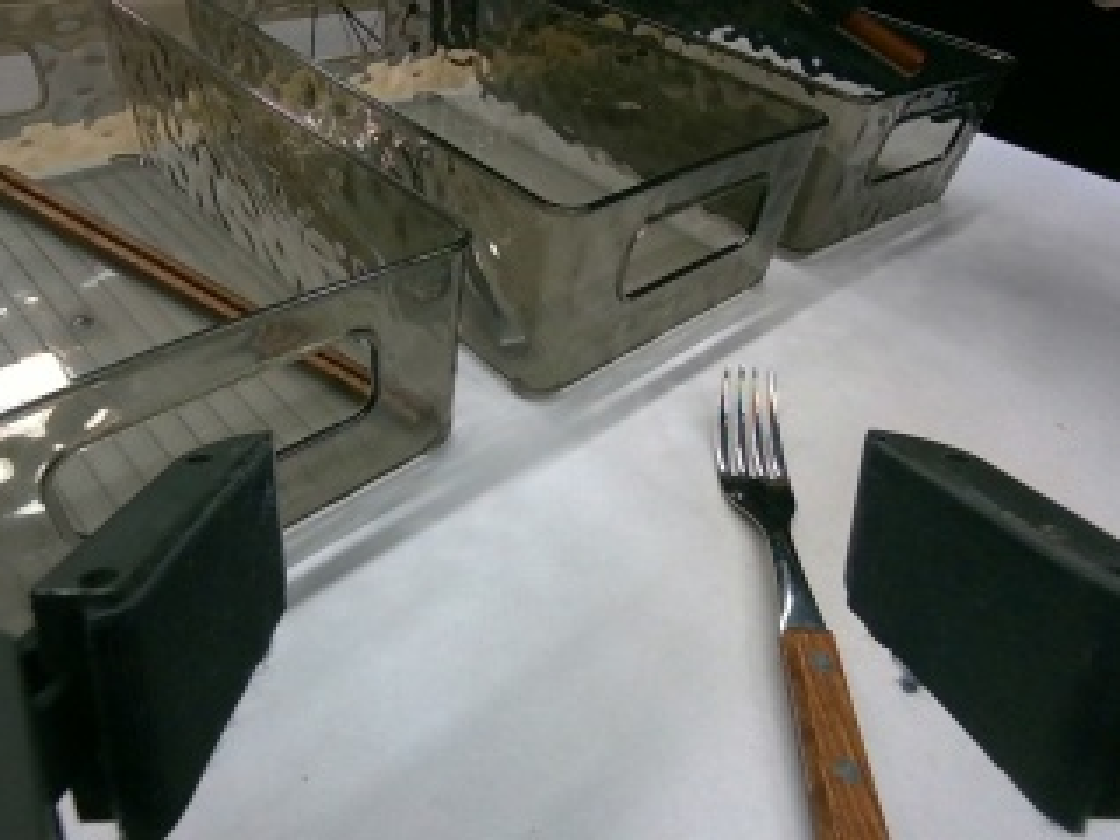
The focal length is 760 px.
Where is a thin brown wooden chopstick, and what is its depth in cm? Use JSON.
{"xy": [5, 183], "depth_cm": 33.7}
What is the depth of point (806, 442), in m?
0.273
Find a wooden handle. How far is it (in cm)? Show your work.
Pixel: (834, 757)
Opposite edges: (799, 743), (860, 728)
Size in the image = sqrt((860 - 799)**2 + (743 - 728)**2) = 63 px
True size ~ 1.5 cm
Depth = focal length * true size / size in the image = 760 * 1.5 / 63 = 18.1 cm
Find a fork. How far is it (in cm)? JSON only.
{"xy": [845, 806], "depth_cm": 16.8}
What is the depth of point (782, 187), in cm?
30.2
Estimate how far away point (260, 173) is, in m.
0.285
